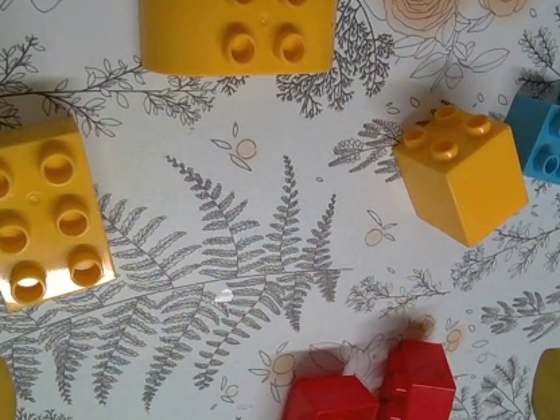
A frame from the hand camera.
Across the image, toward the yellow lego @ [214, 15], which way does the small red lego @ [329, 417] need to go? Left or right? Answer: left
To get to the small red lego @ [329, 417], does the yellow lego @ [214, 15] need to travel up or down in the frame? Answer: down
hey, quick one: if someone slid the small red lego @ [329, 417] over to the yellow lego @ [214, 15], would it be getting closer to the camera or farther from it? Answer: closer
